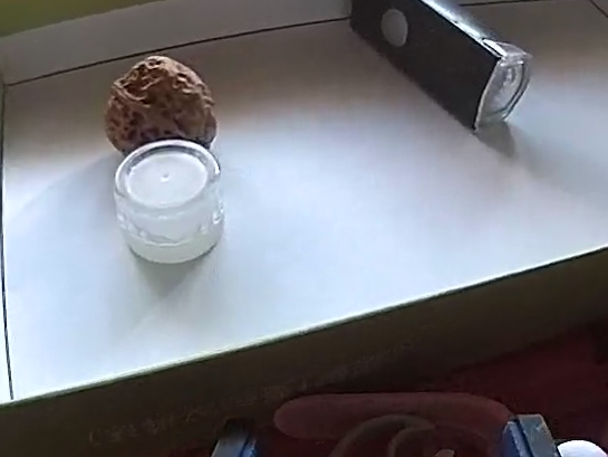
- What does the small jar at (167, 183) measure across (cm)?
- about 2.5 centimetres
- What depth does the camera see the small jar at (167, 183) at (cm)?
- about 15.9 centimetres
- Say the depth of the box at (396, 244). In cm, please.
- about 17.8 centimetres
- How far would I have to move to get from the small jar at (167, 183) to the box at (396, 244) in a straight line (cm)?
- about 6.0 centimetres
